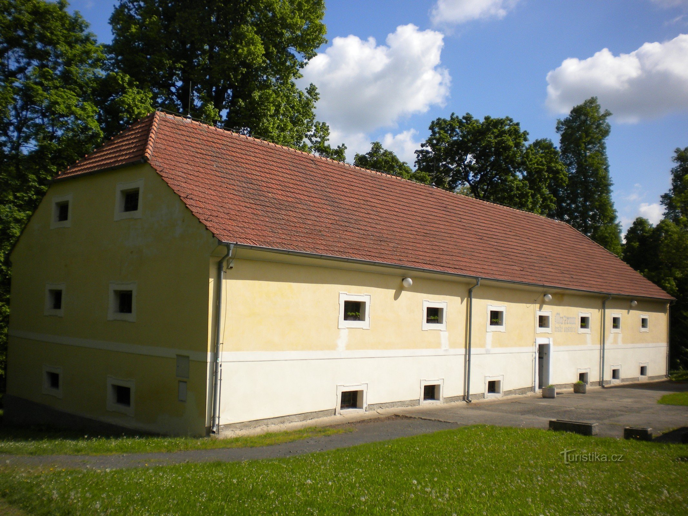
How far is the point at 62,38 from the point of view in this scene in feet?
74.2

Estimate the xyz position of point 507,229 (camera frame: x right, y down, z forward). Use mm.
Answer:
(6816, -1176, 24188)

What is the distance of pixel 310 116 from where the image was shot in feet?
96.2

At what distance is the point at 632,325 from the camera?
26672 millimetres

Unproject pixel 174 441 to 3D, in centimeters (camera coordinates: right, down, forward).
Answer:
(-336, 364, 1151)

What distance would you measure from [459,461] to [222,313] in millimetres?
5796

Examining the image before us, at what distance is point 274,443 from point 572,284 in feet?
50.2

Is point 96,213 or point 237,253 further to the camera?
point 96,213

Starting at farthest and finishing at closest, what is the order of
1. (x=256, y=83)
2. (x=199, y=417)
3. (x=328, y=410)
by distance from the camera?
(x=256, y=83), (x=328, y=410), (x=199, y=417)

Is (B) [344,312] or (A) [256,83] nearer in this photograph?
(B) [344,312]

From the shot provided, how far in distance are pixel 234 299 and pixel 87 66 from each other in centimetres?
1582

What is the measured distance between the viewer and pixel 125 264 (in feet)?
47.9

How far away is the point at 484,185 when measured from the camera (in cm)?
3788

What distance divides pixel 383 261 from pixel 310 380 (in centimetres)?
364

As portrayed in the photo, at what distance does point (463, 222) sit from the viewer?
22000mm

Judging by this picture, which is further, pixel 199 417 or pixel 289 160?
pixel 289 160

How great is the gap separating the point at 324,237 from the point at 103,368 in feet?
21.6

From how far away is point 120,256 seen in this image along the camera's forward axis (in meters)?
14.8

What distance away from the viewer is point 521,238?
24188 mm

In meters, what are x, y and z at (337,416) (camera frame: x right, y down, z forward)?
(-0.17, 3.93, 14.42)

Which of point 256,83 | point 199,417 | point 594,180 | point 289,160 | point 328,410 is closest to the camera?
point 199,417

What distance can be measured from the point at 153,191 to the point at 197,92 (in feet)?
48.1

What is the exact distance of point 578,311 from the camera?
76.0ft
